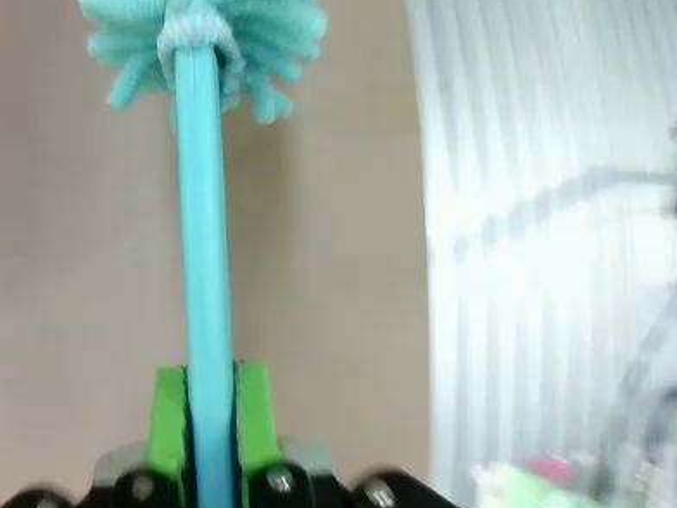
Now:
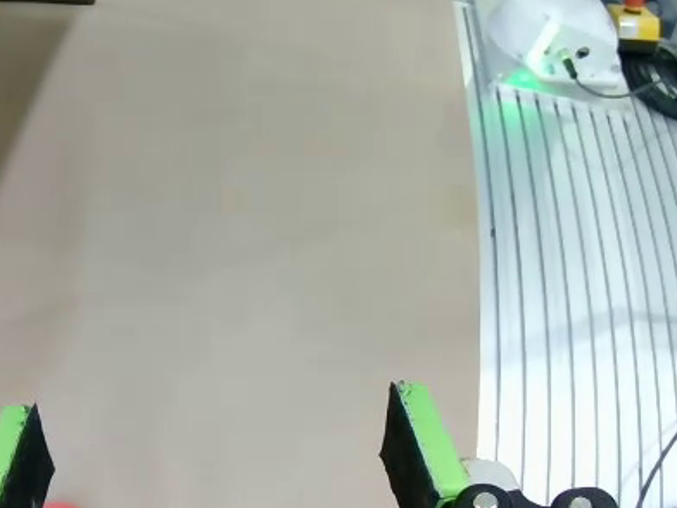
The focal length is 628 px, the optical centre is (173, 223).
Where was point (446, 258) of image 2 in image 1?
[385, 176]
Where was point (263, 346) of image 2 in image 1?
[172, 327]
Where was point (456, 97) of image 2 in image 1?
out of view
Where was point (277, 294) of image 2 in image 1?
[180, 258]
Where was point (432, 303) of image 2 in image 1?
[371, 239]
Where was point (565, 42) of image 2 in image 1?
out of view
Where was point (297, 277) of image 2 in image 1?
hidden
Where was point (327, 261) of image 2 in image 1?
[237, 204]
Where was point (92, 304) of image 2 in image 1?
out of view
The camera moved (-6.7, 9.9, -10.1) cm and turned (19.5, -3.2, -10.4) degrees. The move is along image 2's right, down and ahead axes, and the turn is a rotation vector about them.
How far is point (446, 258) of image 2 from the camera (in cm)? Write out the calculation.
In image 1: (385, 176)
Lens distortion: too large to triangulate
Estimated depth ≈ 46.8 cm
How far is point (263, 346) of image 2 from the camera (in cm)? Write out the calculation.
In image 1: (172, 327)
Lens distortion: small
Corrected for the turn = (172, 327) rotated by (-19.5, 3.2, 10.4) degrees = (167, 570)
Shift in y = 570 - 346 = 224 px
Pixels from centre = 570 - 223 = 347 px
Depth = (focal length × move down - pixels from centre × move ahead) / shift = (628 × 9.9 - 347 × (-10.1)) / 224 = (6217.2 - (-3504.7)) / 224 = 9721.9 / 224 = 43.4 cm
